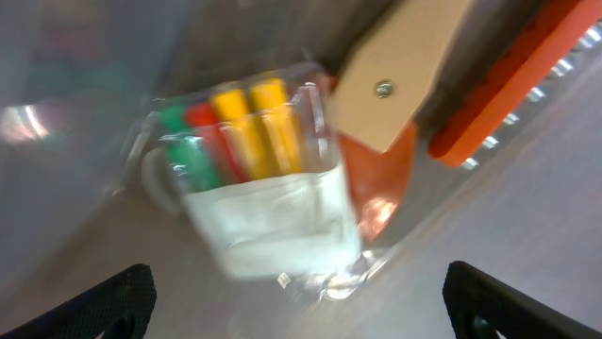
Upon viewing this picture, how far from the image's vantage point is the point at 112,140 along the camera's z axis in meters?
0.155

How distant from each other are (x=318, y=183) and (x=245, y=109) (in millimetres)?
43

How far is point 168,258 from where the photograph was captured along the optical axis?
0.193 metres

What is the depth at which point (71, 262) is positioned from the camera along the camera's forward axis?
7.66 inches

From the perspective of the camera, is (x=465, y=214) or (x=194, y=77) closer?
(x=194, y=77)

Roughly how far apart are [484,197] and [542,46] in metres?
0.089

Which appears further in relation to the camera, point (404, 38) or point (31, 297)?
point (31, 297)

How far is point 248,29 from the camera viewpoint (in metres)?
0.130

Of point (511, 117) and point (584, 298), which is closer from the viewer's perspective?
point (511, 117)

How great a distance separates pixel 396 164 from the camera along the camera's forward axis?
5.76 inches

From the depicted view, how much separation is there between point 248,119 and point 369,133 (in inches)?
2.02

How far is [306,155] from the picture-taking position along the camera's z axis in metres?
0.130

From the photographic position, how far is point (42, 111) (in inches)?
5.80

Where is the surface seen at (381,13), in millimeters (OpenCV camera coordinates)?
(34, -65, 127)

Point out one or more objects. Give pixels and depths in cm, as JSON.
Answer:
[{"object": "orange strip", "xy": [509, 86], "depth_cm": 11.7}, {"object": "wooden handle", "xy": [395, 66], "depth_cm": 11.9}]

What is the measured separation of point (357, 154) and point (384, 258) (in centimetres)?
8.9

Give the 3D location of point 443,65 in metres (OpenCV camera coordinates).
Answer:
(0.064, -0.047, 0.138)

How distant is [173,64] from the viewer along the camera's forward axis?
0.450ft
